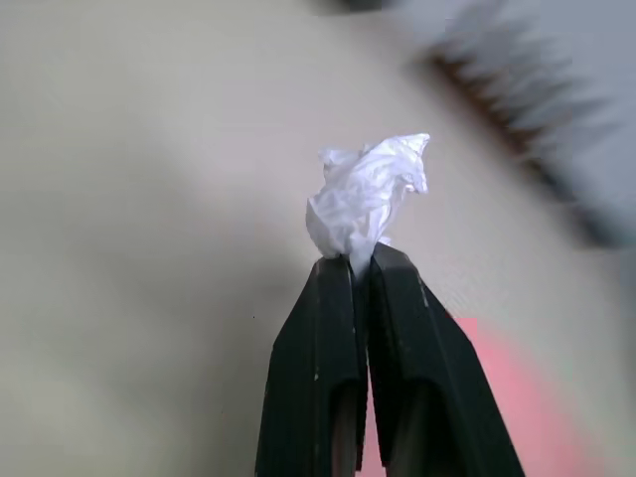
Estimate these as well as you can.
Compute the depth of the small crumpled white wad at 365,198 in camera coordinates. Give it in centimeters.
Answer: 8.8
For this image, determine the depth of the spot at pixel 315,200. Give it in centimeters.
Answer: 9.2
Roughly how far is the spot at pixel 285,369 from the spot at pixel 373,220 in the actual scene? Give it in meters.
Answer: 0.039
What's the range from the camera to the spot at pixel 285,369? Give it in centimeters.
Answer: 6.2
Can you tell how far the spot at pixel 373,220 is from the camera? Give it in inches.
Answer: 3.4
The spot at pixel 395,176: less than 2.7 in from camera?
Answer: No
